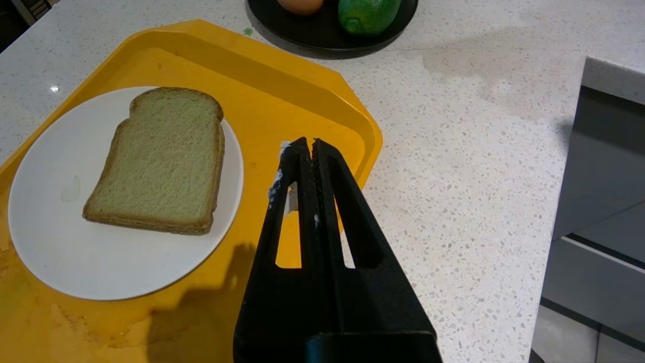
Operator: Hey, how wide's the bread? (Unit: inches)
Robot: Somewhere near 4.1 in.
Operator: Can you tell me which is farther away, the white plate at 102,262 or the black plate at 314,30?
Robot: The black plate, it's more distant.
Operator: Depth estimate for the bread, please. (Unit: inches)
Robot: I'd estimate 12.7 in.
